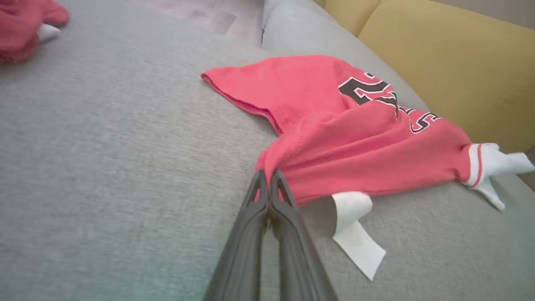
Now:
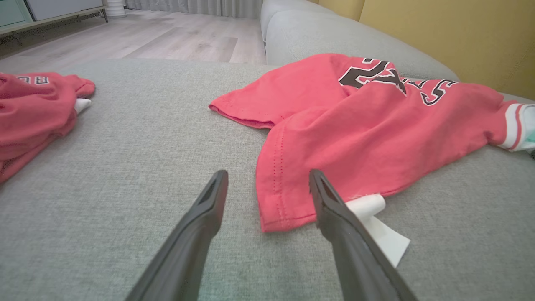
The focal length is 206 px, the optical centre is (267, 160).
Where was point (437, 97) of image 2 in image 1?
[421, 127]
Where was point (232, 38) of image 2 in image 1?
[231, 14]
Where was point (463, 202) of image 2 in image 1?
[428, 230]
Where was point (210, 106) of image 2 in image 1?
[202, 75]
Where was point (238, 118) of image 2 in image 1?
[232, 98]
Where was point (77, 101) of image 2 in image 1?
[43, 26]
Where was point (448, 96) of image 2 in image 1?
[432, 129]
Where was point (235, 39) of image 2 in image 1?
[233, 17]
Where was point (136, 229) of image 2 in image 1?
[89, 197]
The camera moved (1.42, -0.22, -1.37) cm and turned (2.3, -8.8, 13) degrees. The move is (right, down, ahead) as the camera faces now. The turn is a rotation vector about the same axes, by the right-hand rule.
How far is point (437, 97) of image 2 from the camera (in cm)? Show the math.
Match in image 1: (421, 127)
Lens distortion: small
With the camera's turn undone = (421, 127) rotated by (-2.3, 8.8, -13) degrees = (462, 90)
Parallax in x = 462 - 437 = 25 px
Pixels from centre = 462 - 267 = 195 px
Depth = (focal length * move right - pixels from centre * move ahead) / parallax = (206 * 1.42 - 195 * (-1.37)) / 25 = (292.52 - (-267.15)) / 25 = 559.67 / 25 = 22.4 cm
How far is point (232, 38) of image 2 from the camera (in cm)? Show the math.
Match in image 1: (231, 14)
Lens distortion: small
With the camera's turn undone = (231, 14) rotated by (-2.3, 8.8, -13) degrees = (234, 37)
Parallax in x = 234 - 232 = 2 px, too small to triangulate
Estimated depth ~ 204.3 cm
